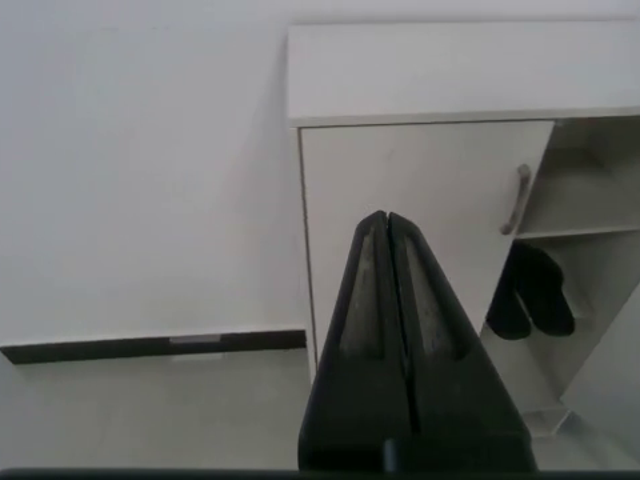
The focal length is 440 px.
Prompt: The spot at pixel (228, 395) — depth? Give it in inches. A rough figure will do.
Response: 40 in.

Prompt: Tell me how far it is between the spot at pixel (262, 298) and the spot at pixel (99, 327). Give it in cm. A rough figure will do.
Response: 37 cm.

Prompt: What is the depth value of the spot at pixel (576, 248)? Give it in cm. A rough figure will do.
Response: 80 cm.

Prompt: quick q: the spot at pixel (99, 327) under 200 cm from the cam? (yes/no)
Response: Yes.

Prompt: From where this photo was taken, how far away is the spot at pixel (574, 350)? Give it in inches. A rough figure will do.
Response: 31 in.

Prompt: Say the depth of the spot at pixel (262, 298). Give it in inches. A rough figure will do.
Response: 39 in.

